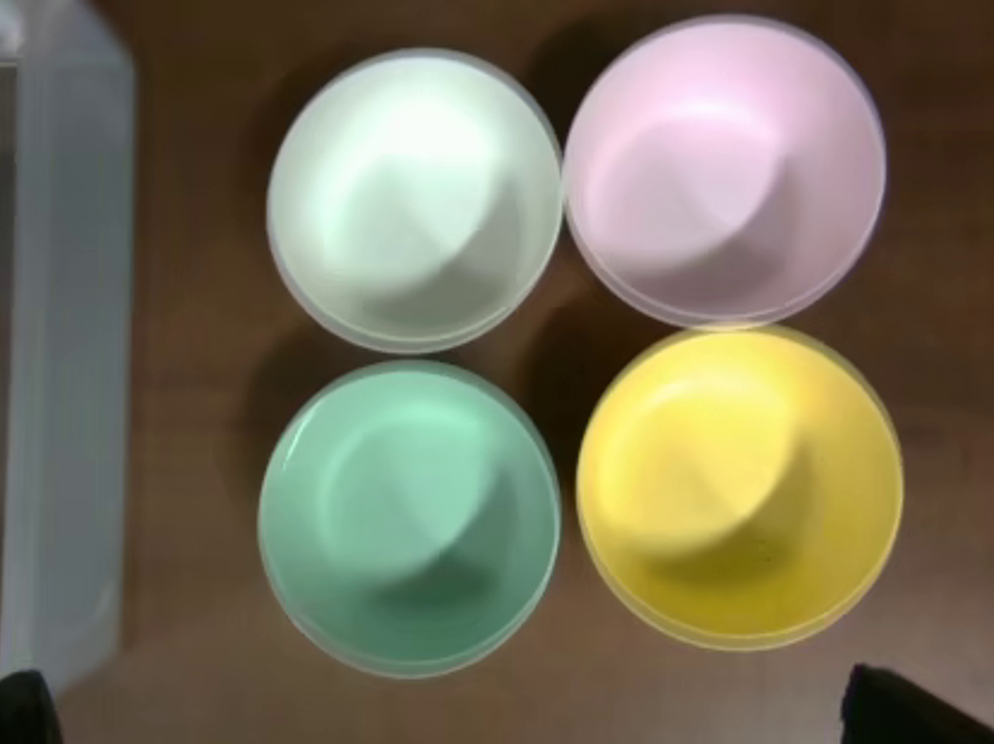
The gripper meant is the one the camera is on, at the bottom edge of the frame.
left-right and up-down from the gripper's centerline to the bowl at (x=416, y=183)	9 mm left / 25 mm up
lateral correction for the container at (x=409, y=512)	12 mm left
the yellow cup side relative to gripper (left/right)	right
